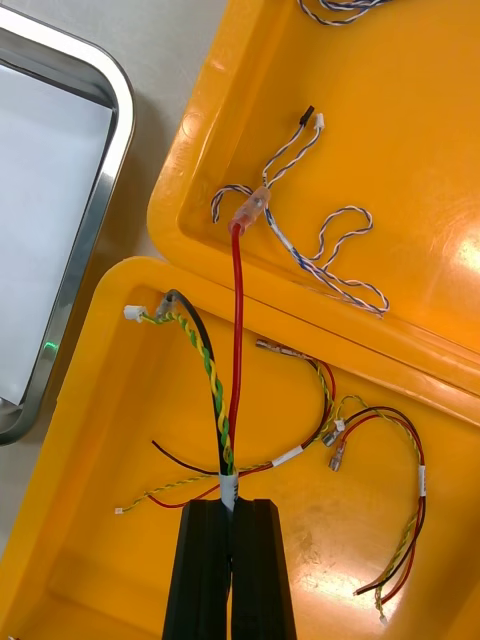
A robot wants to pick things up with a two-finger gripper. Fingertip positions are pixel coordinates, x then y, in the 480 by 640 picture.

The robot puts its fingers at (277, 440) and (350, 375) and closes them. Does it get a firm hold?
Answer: No

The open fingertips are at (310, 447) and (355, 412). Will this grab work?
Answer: Yes

